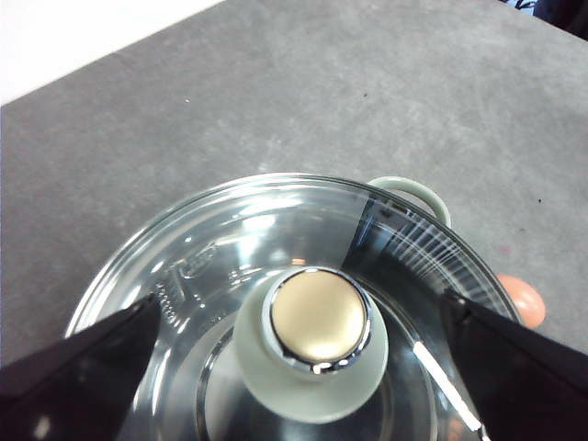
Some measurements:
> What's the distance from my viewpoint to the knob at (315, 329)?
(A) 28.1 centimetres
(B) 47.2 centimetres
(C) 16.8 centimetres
C
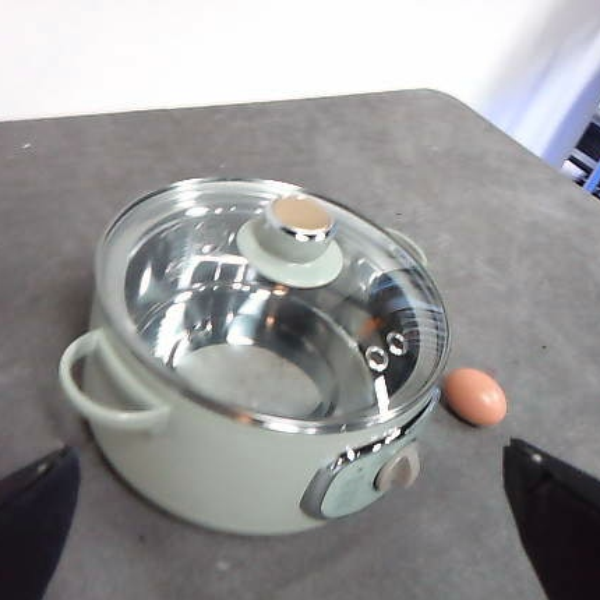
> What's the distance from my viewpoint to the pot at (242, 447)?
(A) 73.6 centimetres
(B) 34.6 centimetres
B
